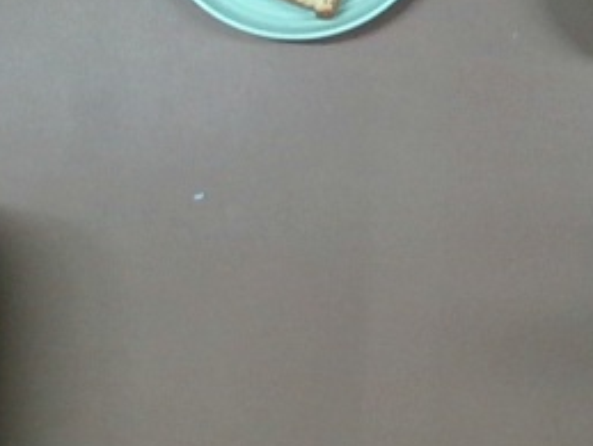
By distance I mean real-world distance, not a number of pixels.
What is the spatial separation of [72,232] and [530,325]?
0.327 metres

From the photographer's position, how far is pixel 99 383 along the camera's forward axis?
0.649m

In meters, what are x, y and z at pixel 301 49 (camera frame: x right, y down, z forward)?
(0.004, -0.120, 0.605)

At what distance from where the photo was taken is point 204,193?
0.624 meters

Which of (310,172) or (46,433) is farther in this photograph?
(46,433)

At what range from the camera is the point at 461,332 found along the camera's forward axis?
611 mm

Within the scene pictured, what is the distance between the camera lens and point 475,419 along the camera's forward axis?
2.023 ft

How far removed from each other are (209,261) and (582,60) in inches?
11.45

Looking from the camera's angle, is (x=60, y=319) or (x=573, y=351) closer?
(x=573, y=351)

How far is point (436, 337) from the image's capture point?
61.4cm

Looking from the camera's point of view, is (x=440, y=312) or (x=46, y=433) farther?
(x=46, y=433)

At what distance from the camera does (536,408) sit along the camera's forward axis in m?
0.610

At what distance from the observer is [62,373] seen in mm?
652

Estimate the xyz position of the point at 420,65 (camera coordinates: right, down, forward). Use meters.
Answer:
(0.085, -0.108, 0.596)

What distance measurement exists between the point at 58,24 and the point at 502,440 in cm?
42.5

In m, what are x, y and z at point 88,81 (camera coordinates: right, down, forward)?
(-0.145, -0.100, 0.627)

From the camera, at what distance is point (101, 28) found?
621 mm

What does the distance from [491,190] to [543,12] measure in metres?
0.125

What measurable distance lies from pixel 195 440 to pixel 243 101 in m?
0.243

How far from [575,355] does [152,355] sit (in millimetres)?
296

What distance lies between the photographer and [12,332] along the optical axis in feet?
2.145
